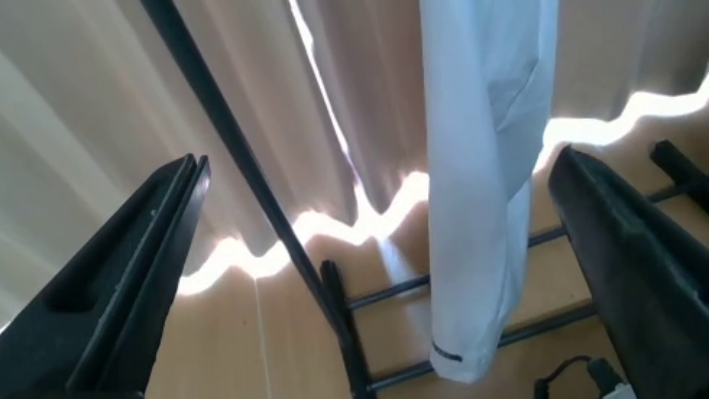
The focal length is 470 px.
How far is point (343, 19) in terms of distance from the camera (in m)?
0.66

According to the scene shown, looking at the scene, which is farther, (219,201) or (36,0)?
(219,201)

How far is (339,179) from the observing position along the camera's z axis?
91.0 centimetres

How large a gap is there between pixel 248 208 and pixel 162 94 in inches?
11.94

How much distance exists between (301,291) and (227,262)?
0.20m

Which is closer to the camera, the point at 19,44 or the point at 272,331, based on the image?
the point at 19,44

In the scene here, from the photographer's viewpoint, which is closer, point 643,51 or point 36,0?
point 36,0

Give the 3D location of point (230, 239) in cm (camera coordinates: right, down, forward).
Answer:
(-26.7, 8.5, 101.0)

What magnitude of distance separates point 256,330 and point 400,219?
1.225ft

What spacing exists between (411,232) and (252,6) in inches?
21.91

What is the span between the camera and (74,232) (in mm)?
827

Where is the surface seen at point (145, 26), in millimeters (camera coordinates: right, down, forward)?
(-270, -224, 591)

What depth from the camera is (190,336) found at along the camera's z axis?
3.161ft

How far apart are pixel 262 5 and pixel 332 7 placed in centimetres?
9.6

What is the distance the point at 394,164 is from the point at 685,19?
0.55m

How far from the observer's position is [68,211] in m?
0.79

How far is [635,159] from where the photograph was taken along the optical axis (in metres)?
0.97

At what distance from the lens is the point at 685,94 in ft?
3.02

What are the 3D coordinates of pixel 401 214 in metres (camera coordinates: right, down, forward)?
(0.101, 0.031, 1.007)

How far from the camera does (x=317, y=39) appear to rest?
0.67 metres

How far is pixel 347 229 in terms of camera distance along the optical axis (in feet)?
3.34
